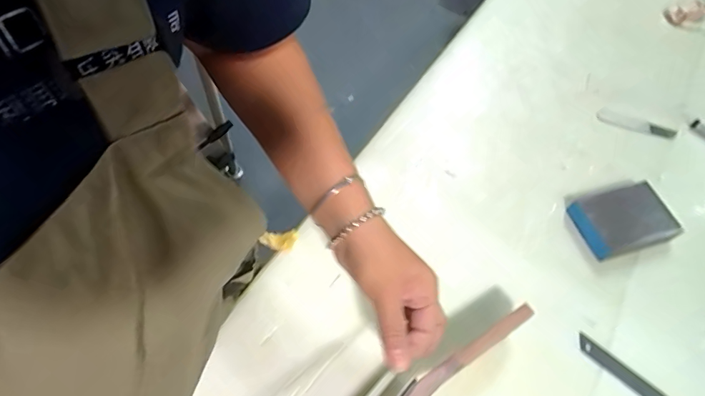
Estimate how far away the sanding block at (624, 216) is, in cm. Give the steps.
Edges: (579, 232), (666, 205)
Actual size parallel to the image plane ≈ 10.1 cm
Size in pixels = √((666 − 579)² + (232 − 205)²) = 91 px
Focal length ≈ 430 px
Distance = focal length × actual size / size in pixels = 430 × 10.1 / 91 = 47.7 cm
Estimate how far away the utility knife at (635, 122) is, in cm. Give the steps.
Edges: (596, 112), (674, 137)
Actual size parallel to the image plane ≈ 10.6 cm
Size in pixels = √((674 − 596)² + (137 − 112)²) = 82 px
Distance = focal length × actual size / size in pixels = 430 × 10.6 / 82 = 55.6 cm
